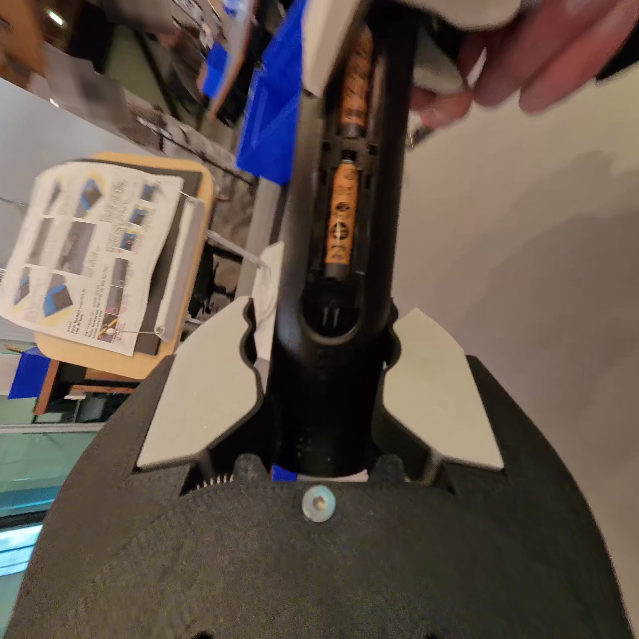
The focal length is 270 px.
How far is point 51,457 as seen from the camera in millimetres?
4080

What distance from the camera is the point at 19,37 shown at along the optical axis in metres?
4.39

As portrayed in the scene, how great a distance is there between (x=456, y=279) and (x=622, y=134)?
0.427ft

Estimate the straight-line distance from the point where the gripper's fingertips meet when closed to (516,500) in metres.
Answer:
0.11

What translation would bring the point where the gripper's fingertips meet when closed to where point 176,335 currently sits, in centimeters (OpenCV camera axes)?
(-20.9, 3.4, 24.8)

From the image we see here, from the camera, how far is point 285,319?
9.8 cm

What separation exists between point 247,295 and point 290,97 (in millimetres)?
441

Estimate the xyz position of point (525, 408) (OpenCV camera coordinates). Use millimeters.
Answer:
(141, 61, 184)

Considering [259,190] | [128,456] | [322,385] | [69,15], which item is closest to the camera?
[128,456]

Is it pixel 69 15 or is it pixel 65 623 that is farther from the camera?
pixel 69 15

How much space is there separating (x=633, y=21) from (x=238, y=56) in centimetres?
240.3

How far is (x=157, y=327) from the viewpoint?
1.222 ft

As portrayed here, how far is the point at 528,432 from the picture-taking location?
0.07 meters

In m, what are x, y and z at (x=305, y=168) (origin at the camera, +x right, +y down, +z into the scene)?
(-0.005, -0.054, 0.096)

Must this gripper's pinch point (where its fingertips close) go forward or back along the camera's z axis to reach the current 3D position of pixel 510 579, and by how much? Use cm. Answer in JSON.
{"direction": "back", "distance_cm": 10.3}

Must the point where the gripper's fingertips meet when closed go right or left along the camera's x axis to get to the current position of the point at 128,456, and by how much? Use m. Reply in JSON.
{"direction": "left", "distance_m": 0.043}

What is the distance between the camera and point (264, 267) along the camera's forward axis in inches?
21.67

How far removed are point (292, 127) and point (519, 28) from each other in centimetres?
36.1

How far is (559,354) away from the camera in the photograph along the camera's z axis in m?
0.18

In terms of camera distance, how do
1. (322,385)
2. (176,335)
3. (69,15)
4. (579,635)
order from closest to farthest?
(579,635), (322,385), (176,335), (69,15)

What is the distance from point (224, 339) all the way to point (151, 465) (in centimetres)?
4.4

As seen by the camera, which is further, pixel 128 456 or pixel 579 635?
pixel 128 456

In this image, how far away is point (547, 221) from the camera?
0.20 meters

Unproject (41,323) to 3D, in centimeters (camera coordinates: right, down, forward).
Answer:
(-42.8, 0.6, 41.3)

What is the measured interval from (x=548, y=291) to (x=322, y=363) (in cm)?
18.8

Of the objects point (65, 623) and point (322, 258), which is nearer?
point (65, 623)

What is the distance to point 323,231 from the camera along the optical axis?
0.314 feet
